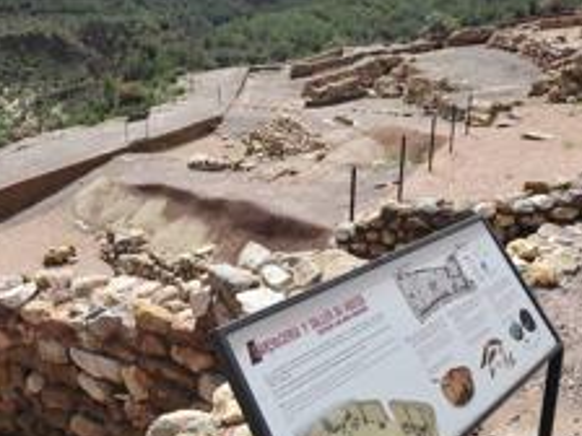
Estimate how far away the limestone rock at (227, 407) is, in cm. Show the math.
Opposite edges: (217, 387), (236, 425)
Real span ≈ 21.6 cm
Span in the image = √((236 − 217)² + (425 − 387)²) = 42 px
Focal length ≈ 770 px
Depth = focal length × real span / span in the image = 770 × 21.6 / 42 = 396.0 cm
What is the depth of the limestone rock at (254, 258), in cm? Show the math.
Opposite edges: (242, 247), (270, 261)
Real span ≈ 21.8 cm
Span in the image = √((270 − 242)² + (261 − 247)²) = 31 px
Depth = focal length × real span / span in the image = 770 × 21.8 / 31 = 541.5 cm
